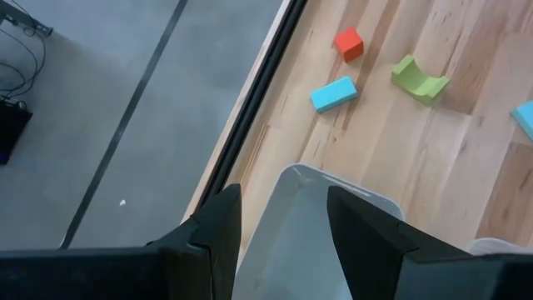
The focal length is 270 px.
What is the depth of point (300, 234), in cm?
36.4
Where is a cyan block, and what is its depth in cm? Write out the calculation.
Position in the image: (337, 92)
Opposite edges: (313, 104), (353, 85)
Size in pixels = sqrt((353 - 313)^2 + (104 - 85)^2) = 44 px
Real size: about 6.0 cm
Distance = focal length * real size / size in pixels = 270 * 6.0 / 44 = 36.8 cm
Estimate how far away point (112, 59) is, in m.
1.951
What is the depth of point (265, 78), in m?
0.427
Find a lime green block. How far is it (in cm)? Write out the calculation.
Position in the image: (420, 86)
Opposite edges: (397, 65), (438, 93)
Size in pixels = sqrt((438 - 397)^2 + (93 - 65)^2) = 50 px
Real size: about 6.0 cm
Distance = focal length * real size / size in pixels = 270 * 6.0 / 50 = 32.4 cm
